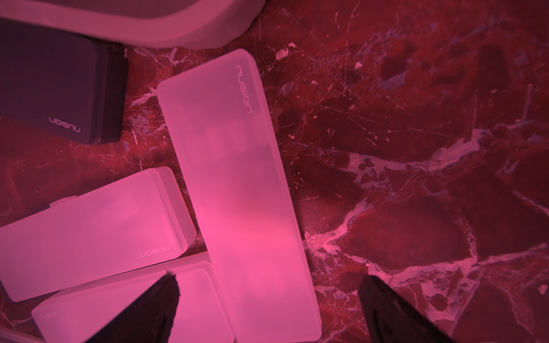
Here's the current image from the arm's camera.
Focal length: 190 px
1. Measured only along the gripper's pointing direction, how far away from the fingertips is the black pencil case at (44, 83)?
Depth-wise, along the approach, the black pencil case at (44, 83) lies in front of the fingers by 3.4 inches.
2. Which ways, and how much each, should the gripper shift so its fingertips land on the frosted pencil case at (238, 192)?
To touch the frosted pencil case at (238, 192), the robot must shift its gripper 0.9 inches to the left, 0.6 inches up and 2.1 inches forward.
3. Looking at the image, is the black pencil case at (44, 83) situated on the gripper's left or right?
To bring the tool in line with the black pencil case at (44, 83), nudge it left.
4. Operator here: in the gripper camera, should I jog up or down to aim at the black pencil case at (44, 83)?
From the wrist cam's viewpoint, getting the tool on the black pencil case at (44, 83) means going up.
